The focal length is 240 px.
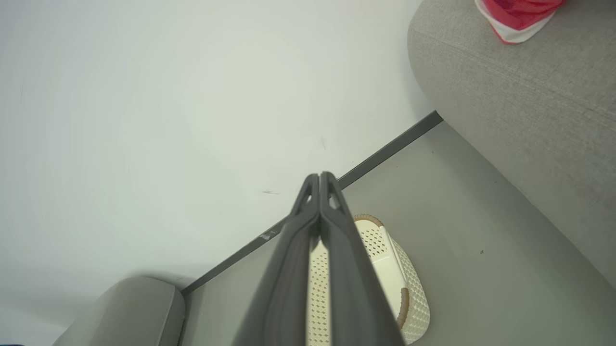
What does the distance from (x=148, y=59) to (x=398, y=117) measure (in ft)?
2.013

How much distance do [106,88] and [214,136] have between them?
25.6 cm

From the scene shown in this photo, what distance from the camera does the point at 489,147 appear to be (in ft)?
1.082

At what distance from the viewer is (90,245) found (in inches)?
36.22

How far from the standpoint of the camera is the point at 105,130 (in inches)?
23.55

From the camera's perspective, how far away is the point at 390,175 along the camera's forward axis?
0.698m

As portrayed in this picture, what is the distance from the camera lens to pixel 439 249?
0.495m

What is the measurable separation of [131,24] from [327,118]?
0.464m

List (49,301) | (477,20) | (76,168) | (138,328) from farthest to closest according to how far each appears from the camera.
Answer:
(49,301) → (138,328) → (76,168) → (477,20)

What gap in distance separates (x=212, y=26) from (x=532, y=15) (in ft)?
1.635

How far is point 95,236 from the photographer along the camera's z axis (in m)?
0.886

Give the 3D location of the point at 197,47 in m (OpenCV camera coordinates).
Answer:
(-0.235, -0.261, 0.492)

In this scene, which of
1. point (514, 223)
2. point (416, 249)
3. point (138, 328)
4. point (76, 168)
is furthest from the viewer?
point (138, 328)

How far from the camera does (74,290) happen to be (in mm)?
1125

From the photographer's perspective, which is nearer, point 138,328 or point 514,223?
point 514,223

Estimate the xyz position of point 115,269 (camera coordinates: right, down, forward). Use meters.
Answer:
(-0.886, 0.451, 1.049)

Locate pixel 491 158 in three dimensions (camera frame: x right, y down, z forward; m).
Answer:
(0.289, -0.020, 0.372)

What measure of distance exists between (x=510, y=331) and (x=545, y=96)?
1.220 ft

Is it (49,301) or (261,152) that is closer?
(261,152)

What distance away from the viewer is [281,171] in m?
0.741

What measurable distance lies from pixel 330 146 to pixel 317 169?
9.1cm

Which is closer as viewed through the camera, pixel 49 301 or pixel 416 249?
pixel 416 249

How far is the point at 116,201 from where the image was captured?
0.772 metres
